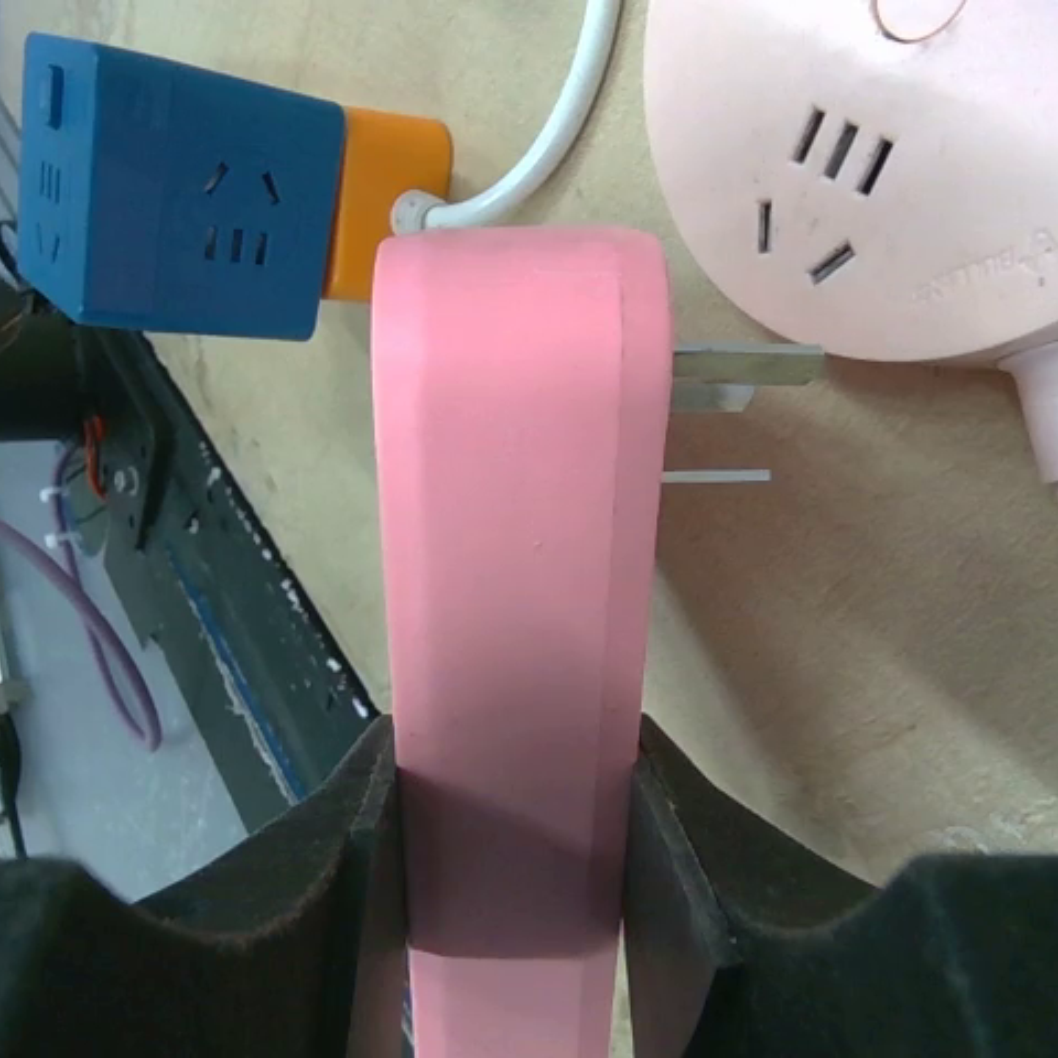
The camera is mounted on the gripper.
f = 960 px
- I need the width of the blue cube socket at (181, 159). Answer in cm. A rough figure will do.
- 8 centimeters.
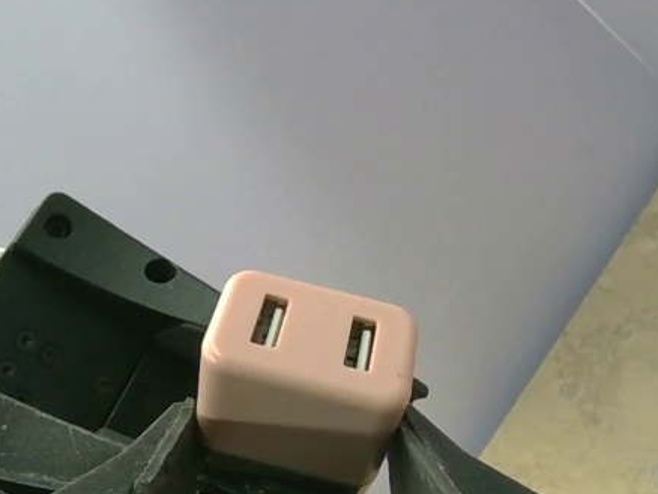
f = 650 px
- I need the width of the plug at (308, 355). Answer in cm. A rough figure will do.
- 4 centimeters.
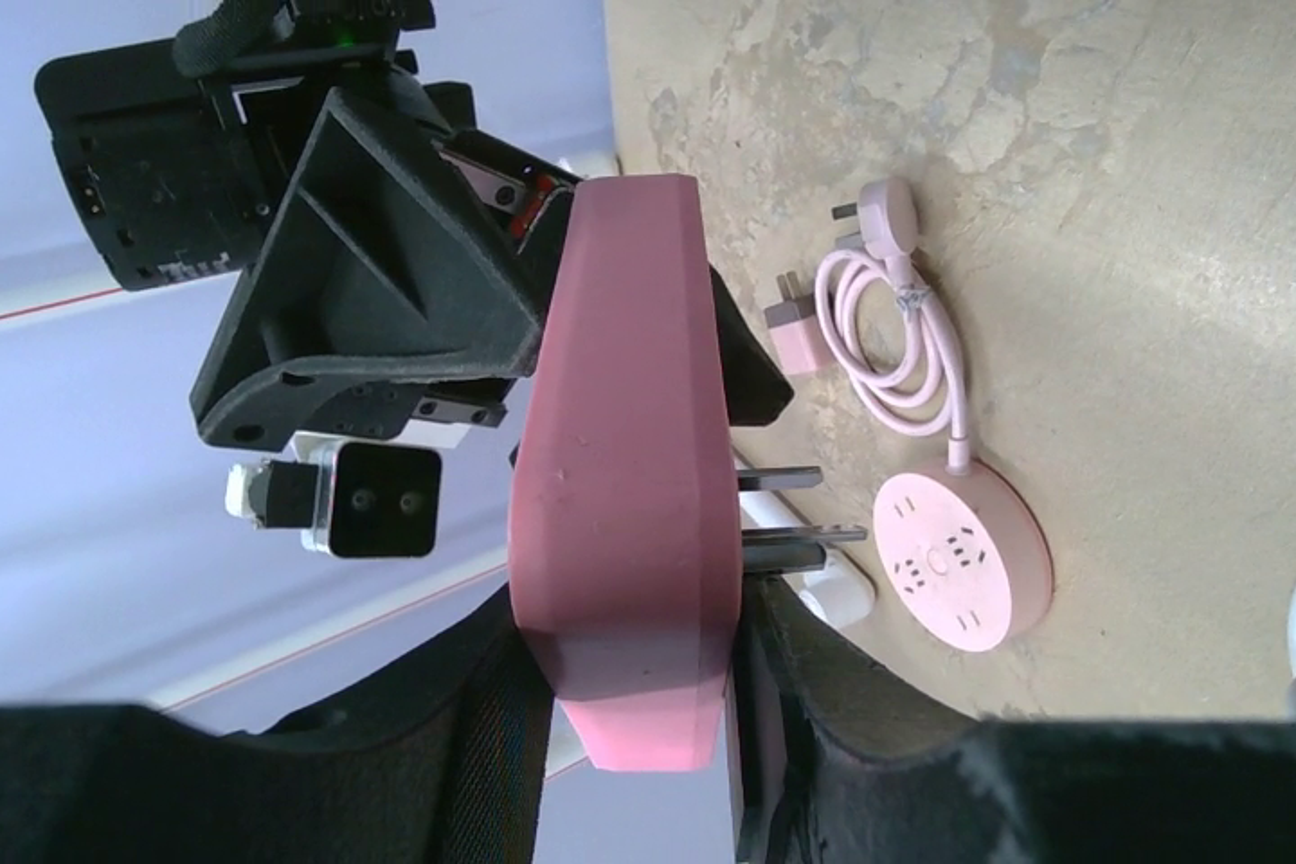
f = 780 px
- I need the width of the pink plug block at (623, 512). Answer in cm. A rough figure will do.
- 3 centimeters.
